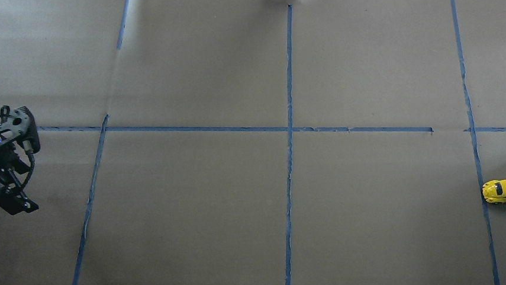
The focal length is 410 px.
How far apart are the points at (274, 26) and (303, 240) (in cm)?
52.1
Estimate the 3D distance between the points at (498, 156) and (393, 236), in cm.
29.5
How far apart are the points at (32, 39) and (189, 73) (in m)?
0.391
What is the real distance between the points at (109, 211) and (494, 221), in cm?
77.0
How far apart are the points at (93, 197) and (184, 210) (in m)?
0.186
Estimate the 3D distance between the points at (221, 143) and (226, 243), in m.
0.218
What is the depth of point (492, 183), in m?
0.826
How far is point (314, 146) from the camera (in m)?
0.887
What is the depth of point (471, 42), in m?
0.981
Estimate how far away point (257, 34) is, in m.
0.986
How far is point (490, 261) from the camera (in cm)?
79.8
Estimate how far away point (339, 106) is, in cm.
92.2
